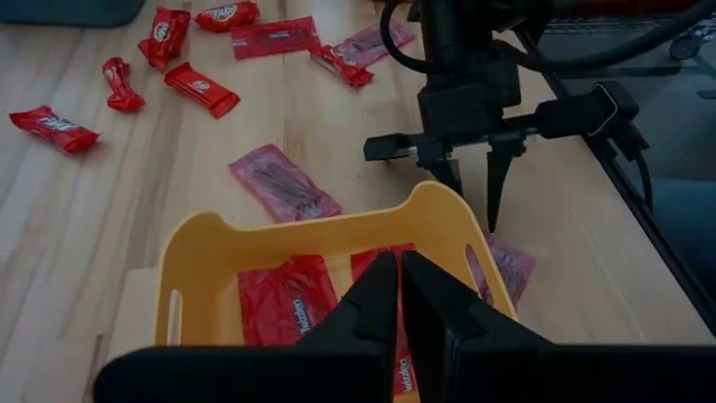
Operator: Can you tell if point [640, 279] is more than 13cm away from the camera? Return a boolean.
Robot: true
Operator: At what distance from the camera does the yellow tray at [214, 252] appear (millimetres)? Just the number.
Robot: 263
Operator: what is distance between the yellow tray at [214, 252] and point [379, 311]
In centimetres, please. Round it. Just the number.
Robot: 22
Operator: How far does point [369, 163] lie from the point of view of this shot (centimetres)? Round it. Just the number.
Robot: 37
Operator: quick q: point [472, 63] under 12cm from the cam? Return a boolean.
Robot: false
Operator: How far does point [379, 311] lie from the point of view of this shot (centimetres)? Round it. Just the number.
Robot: 7
